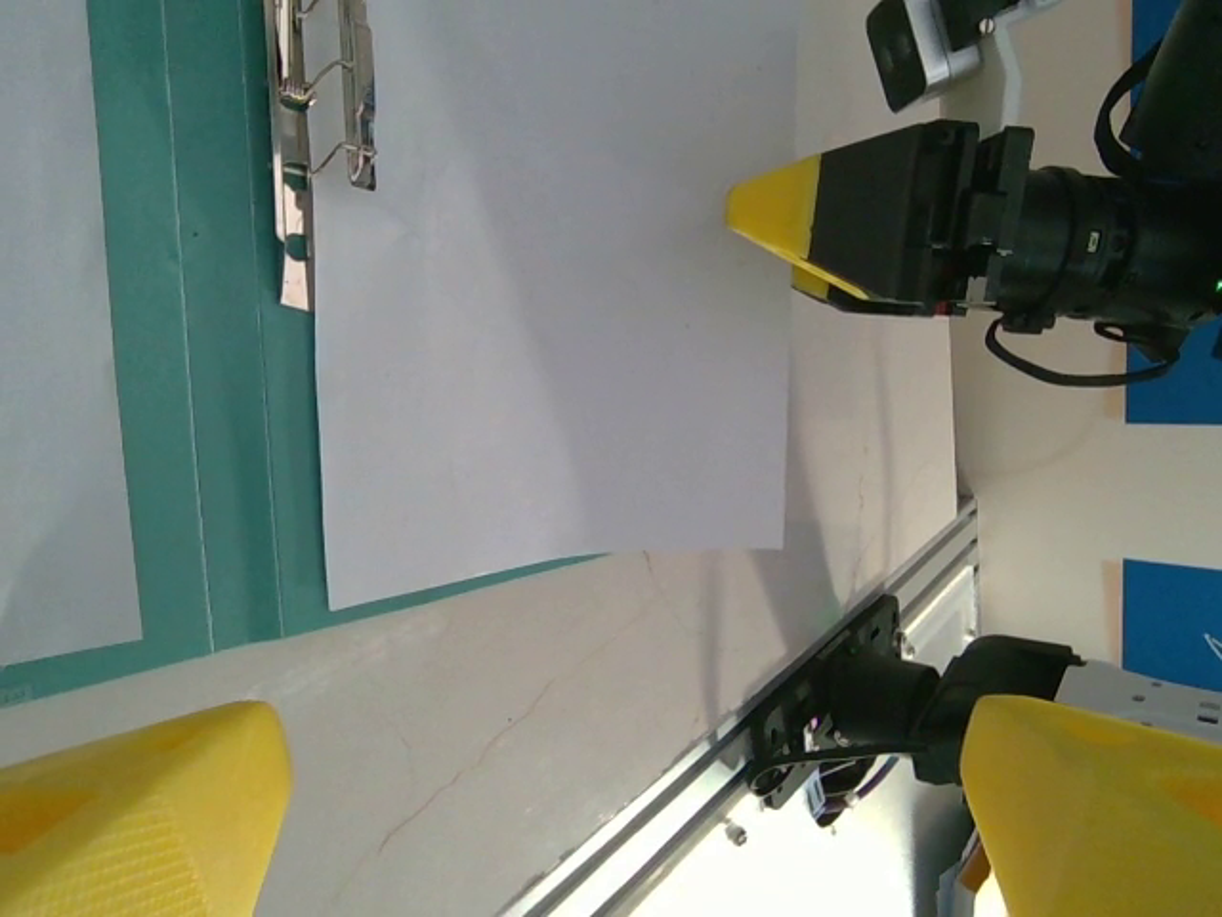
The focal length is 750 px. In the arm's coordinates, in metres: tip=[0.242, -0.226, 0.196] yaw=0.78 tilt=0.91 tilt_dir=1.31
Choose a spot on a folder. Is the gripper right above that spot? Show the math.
Folder: at (191, 384)
Where the gripper would land: (162, 571)
Error right in the image ~ 0.010 m
Error up in the image ~ 0.054 m
Image right, in the arm's axes = (cos(yaw), sin(yaw)) = (cos(0.78), sin(0.78)) = (0.711, 0.703)
Image up, in the arm's axes = (-sin(yaw), cos(yaw)) = (-0.703, 0.711)
Move = error right * image right + error up * image up = 0.010 * (0.711, 0.703) + 0.054 * (-0.703, 0.711) = (-0.031, 0.045) m
New position = tip + move = (0.242, -0.226) + (-0.031, 0.045) = (0.211, -0.181) m
Length of the move = sqrt((-0.031)**2 + 0.045**2) = 0.055 m
Lined up (within 0.02 m)? 0.055 >= 0.02, so no
